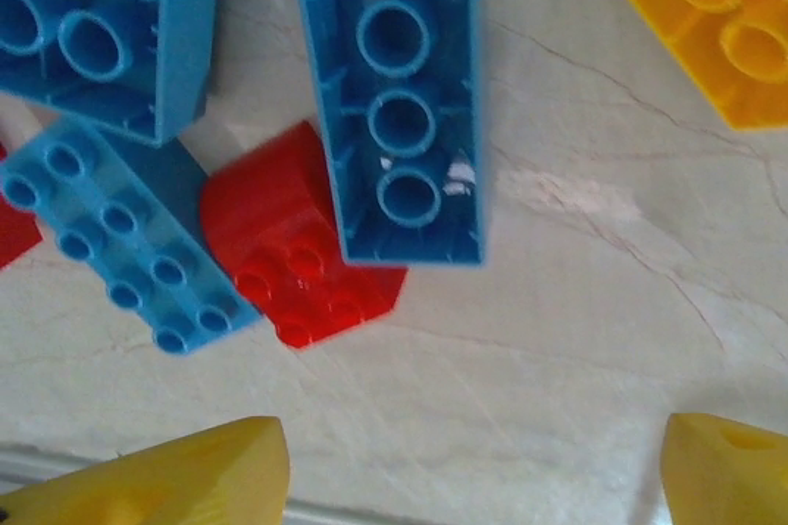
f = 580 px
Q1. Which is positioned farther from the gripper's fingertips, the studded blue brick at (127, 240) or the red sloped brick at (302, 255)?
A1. studded blue brick

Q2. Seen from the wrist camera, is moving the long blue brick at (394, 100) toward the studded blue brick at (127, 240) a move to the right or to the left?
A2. left

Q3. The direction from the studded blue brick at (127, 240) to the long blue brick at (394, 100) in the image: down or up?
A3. up

